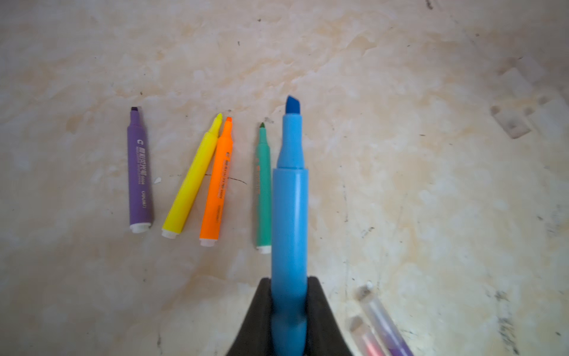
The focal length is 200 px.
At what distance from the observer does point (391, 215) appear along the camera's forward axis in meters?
0.20

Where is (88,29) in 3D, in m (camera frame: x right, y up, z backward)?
(-0.243, 0.167, -0.243)

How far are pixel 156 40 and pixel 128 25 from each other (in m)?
0.04

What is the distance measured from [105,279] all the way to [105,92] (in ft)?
0.59

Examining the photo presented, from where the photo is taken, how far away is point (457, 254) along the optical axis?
0.20m

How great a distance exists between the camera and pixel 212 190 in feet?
0.61

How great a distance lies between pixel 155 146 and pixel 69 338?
0.16m

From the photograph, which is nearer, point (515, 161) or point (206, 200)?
point (206, 200)

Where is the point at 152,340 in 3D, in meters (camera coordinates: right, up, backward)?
(-0.107, -0.121, -0.157)

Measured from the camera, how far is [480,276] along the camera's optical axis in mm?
190

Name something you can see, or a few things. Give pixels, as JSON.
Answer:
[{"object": "blue pen", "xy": [289, 215]}]

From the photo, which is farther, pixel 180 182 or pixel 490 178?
pixel 490 178

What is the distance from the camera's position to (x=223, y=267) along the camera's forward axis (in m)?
0.18

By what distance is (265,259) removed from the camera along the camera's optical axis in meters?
0.18

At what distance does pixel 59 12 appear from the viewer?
0.25 metres

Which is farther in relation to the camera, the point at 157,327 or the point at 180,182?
the point at 180,182

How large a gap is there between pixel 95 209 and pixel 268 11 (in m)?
0.30

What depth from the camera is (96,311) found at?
0.16m
